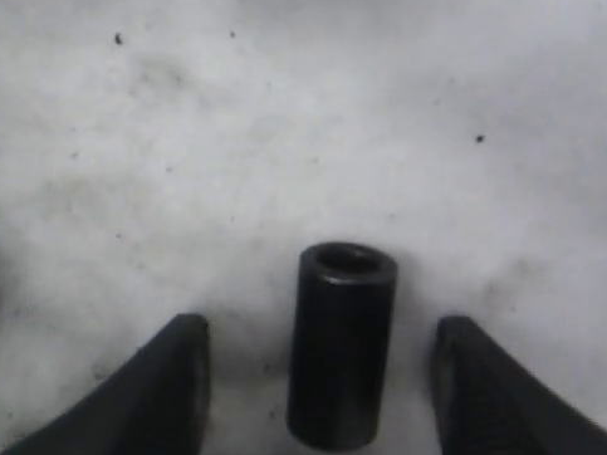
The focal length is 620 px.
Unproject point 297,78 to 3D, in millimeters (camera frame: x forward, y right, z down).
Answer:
(113, -1, -28)

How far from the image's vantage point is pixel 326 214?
121 millimetres

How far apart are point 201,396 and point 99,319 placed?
0.033 m

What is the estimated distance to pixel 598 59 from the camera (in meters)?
0.107

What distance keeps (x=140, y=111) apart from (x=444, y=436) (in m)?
0.082

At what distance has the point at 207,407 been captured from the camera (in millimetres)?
118

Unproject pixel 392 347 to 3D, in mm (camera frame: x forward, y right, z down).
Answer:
(128, 18, 25)

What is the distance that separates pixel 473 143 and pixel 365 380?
48 millimetres

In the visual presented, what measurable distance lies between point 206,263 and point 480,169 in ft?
0.187

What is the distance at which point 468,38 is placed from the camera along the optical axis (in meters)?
0.108

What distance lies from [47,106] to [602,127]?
0.340 feet

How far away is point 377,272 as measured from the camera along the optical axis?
11.2cm

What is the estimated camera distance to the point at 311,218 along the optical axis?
0.121m

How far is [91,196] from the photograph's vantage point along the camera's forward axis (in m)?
0.124

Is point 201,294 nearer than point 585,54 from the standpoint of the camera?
No

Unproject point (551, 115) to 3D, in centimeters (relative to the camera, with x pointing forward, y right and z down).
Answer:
(11.1, 4.5, -2.1)

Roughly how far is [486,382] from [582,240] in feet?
0.138

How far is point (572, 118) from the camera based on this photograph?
111mm

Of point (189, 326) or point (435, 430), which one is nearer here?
point (189, 326)

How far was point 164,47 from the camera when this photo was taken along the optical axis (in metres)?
0.113

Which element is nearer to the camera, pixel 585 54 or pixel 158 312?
pixel 585 54
